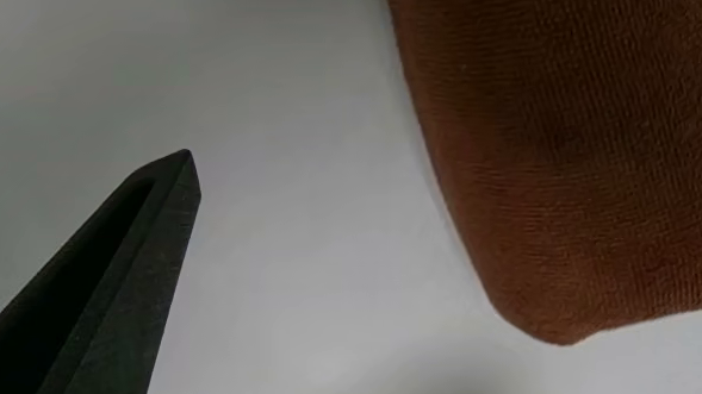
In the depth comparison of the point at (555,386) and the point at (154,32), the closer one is the point at (154,32).
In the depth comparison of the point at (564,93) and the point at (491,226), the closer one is the point at (564,93).
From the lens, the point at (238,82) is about 200 mm away.
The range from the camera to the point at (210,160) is 206 mm.
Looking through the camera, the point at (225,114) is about 202 mm away.
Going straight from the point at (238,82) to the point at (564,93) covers 84 mm.
